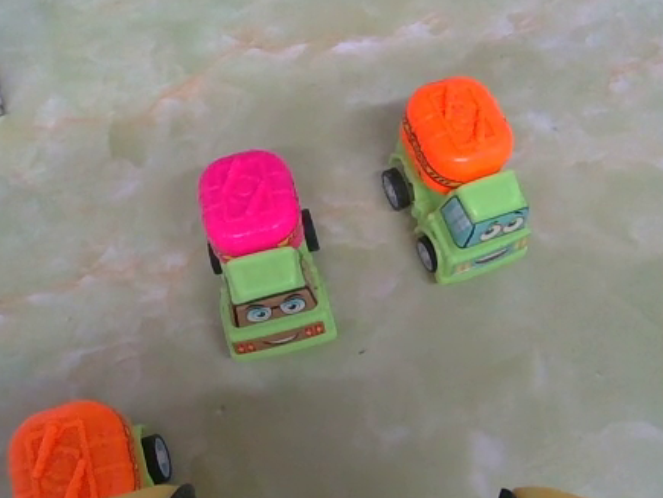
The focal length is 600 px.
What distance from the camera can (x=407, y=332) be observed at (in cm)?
17.3

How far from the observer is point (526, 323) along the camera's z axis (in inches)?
6.81

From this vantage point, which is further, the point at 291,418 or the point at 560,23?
the point at 560,23

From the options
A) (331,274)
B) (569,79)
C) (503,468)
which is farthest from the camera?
(569,79)

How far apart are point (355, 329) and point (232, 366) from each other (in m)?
0.037

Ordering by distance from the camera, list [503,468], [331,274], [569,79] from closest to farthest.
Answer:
[503,468] → [331,274] → [569,79]

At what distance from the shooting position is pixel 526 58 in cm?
21.0

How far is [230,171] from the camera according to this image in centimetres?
15.7

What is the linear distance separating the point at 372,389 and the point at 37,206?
12.1 cm

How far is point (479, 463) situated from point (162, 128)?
0.476ft

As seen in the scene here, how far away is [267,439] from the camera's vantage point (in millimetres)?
162

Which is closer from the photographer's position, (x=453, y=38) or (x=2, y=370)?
(x=2, y=370)

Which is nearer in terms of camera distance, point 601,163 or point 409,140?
point 409,140

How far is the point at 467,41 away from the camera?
0.214m

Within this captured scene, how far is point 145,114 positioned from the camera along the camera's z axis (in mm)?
206

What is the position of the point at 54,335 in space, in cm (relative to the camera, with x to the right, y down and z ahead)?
(-8.2, 2.6, 17.6)

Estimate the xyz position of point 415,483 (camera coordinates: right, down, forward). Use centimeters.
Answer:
(2.3, 6.3, 15.7)

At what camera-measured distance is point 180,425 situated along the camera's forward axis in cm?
16.5

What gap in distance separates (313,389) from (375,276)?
39 mm

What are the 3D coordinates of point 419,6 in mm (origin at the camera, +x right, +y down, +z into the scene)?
(32, -87, 221)

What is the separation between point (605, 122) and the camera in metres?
0.199

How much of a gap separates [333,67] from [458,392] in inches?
4.62
